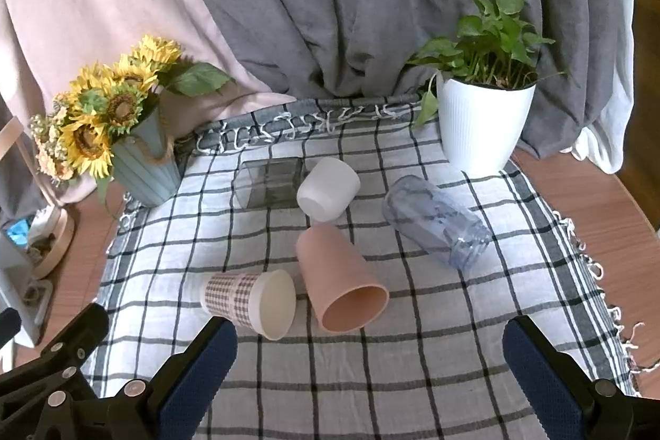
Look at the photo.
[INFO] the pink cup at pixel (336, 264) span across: 2.6 inches
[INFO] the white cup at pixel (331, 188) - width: 3.3 inches
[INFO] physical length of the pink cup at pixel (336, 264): 4.7 inches
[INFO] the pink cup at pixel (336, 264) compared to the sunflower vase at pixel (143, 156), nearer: the pink cup
